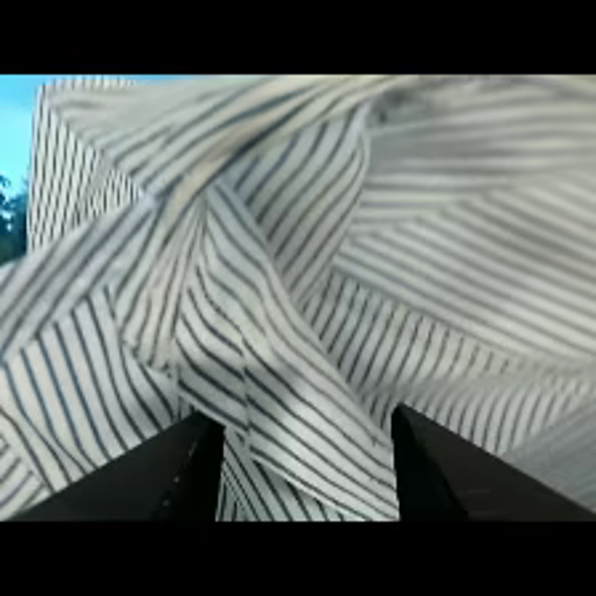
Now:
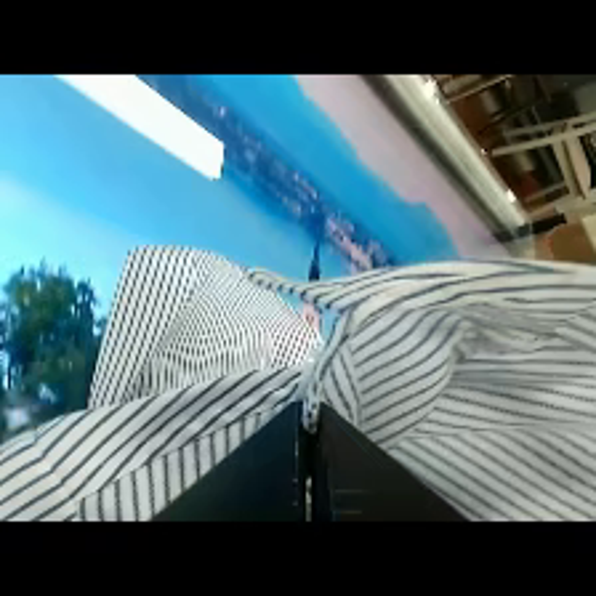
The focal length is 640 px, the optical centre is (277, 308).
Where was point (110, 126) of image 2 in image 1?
out of view
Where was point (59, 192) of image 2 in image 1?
out of view
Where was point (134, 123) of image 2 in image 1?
out of view
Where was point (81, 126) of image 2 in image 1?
out of view
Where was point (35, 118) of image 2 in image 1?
out of view
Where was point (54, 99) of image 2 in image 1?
out of view
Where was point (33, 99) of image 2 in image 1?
out of view
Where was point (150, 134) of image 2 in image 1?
out of view
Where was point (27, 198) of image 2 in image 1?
out of view
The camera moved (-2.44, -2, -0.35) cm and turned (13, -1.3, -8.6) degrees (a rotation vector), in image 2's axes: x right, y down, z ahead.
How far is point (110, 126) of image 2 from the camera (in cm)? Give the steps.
In image 1: out of view, so can't triangulate
Estimated depth ~ 46.0 cm
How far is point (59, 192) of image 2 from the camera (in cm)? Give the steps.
In image 1: out of view, so can't triangulate
Estimated depth ~ 40.9 cm
